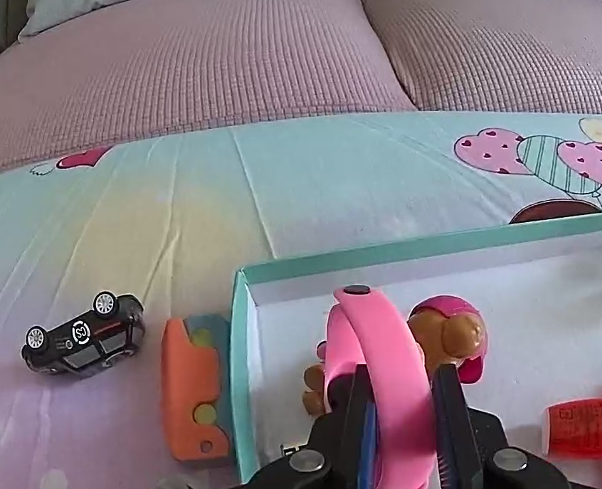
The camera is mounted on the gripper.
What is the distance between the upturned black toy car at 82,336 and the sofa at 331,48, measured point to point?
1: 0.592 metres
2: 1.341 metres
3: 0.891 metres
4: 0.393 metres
4

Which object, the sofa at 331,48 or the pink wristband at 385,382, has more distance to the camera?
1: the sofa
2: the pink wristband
1

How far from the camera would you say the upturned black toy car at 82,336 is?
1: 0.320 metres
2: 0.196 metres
2

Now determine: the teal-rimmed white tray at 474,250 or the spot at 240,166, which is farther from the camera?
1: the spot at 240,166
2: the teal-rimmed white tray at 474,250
1

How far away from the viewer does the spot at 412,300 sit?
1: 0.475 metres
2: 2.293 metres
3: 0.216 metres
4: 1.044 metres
3

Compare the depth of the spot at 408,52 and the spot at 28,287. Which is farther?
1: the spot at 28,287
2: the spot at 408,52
2

